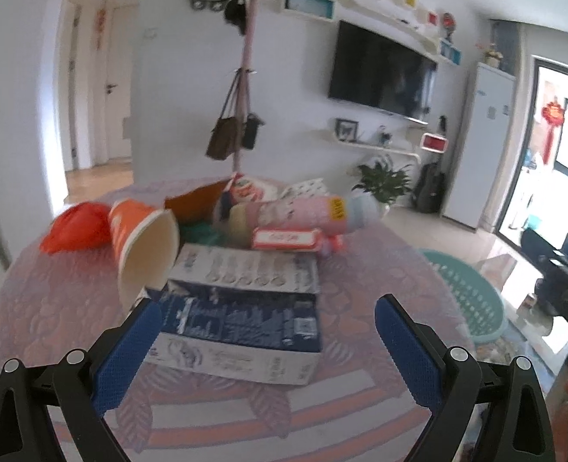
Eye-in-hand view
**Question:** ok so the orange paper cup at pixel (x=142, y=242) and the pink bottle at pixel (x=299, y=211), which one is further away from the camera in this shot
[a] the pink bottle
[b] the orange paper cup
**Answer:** a

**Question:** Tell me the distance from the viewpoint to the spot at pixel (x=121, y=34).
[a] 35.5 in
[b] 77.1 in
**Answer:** b

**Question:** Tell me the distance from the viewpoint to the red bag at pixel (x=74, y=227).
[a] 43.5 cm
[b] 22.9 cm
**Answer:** b

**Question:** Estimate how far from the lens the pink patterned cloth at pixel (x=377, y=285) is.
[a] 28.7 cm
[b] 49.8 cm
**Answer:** a

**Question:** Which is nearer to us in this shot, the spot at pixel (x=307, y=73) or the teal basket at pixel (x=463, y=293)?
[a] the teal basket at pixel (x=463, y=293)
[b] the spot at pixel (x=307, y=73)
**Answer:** a

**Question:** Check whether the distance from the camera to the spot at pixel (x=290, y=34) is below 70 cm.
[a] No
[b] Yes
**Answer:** a

